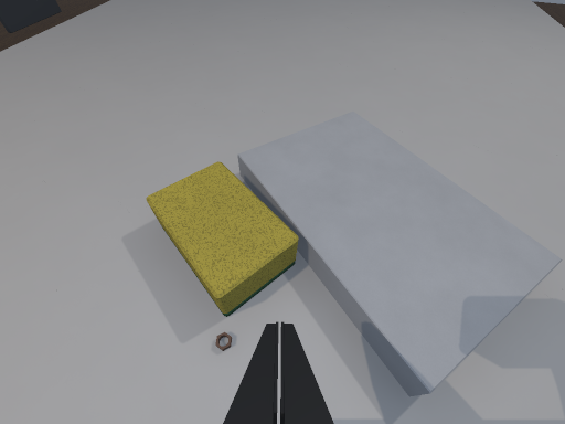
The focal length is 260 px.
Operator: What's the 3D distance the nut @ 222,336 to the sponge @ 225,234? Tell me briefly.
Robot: Straight line: 6.9 cm.
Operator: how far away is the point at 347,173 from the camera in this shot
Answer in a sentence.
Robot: That's 24.4 cm.
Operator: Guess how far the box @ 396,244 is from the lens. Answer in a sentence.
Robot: I'd estimate 19.9 cm.
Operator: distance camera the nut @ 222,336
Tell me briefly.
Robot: Approximately 18.1 cm.
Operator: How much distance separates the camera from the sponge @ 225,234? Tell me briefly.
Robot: 18.8 cm from the camera.
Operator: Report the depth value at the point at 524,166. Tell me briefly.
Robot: Roughly 30.3 cm from the viewpoint.
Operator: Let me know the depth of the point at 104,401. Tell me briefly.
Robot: 16.0 cm from the camera.
